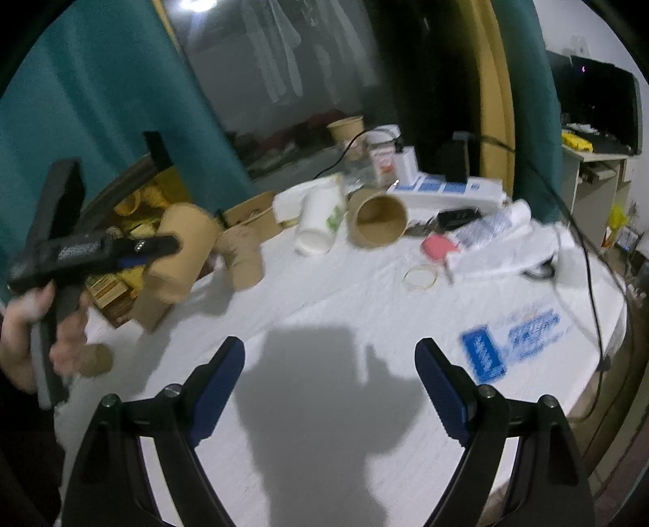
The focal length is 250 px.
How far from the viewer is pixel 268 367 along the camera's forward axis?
24.5 centimetres

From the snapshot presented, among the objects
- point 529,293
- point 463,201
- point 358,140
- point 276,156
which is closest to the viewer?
point 529,293

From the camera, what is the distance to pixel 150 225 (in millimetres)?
358

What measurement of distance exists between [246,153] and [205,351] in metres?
0.76

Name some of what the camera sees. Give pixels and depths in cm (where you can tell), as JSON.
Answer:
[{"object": "white bottle", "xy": [319, 223], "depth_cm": 33.9}, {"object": "pink case", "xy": [438, 247], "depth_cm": 27.9}, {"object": "rubber band", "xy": [422, 278]}, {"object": "white tablecloth", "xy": [325, 308], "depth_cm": 28.4}]

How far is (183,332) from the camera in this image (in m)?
0.34

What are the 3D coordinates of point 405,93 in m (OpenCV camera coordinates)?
(0.321, -0.738, 0.803)

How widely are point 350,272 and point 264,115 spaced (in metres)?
0.78

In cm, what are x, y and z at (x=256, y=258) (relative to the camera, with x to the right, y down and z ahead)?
(-10.3, -1.9, 35.0)

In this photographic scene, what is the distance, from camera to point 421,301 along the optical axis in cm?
24.4

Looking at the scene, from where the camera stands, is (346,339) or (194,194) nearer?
(346,339)

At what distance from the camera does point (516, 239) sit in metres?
0.23

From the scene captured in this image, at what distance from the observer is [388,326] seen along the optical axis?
237mm

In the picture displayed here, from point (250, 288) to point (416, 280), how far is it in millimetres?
237

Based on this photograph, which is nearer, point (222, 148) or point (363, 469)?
point (363, 469)

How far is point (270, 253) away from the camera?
0.42 metres

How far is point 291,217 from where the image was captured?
0.44 m

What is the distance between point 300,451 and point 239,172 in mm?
498
